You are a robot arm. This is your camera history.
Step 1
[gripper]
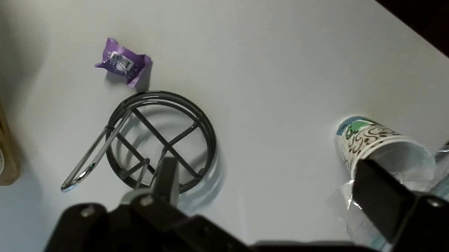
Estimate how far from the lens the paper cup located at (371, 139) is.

15.9 in.

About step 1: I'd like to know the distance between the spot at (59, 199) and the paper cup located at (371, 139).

19.1 in.

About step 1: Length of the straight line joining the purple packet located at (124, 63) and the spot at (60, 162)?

8.2 in.

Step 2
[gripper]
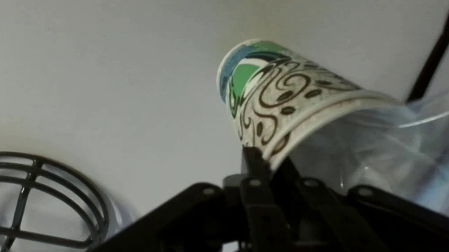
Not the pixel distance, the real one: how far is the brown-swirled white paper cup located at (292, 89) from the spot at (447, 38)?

7.7 in.

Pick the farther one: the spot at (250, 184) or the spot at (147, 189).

The spot at (147, 189).

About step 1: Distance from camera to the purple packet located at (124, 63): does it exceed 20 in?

Nope.

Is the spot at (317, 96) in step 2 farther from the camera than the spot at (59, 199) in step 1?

Nope.

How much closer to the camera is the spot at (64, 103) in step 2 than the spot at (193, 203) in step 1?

10.6 in.

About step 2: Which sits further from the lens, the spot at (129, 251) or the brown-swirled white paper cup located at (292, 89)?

The brown-swirled white paper cup located at (292, 89).

